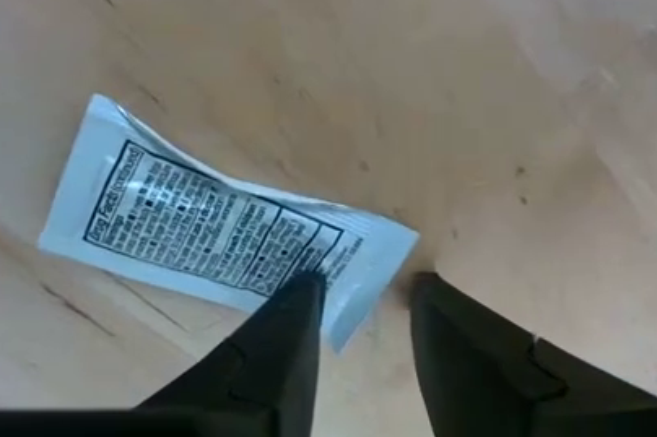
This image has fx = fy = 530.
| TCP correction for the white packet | Left 0.03 m, up 0.02 m. |
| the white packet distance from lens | 0.10 m. |
